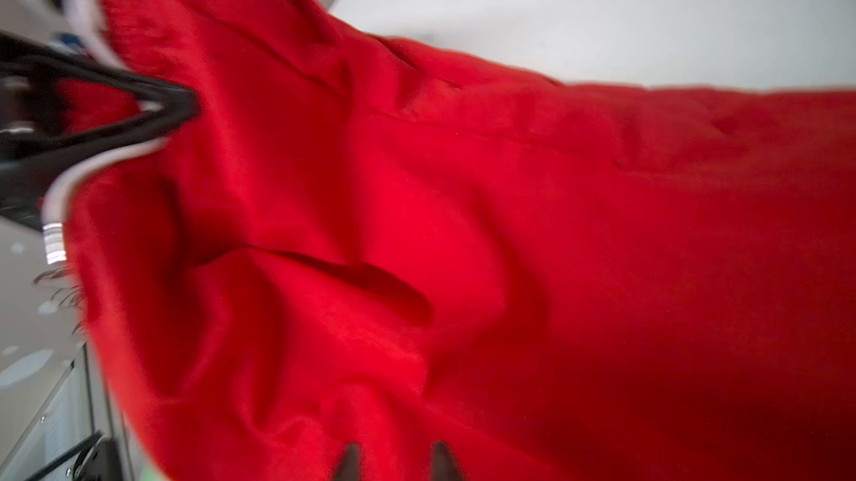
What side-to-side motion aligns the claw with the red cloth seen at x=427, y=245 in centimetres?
2.1 cm to the right
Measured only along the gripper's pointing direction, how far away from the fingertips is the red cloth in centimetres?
11.2 cm
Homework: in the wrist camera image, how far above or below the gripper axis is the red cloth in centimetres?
1.6 cm up
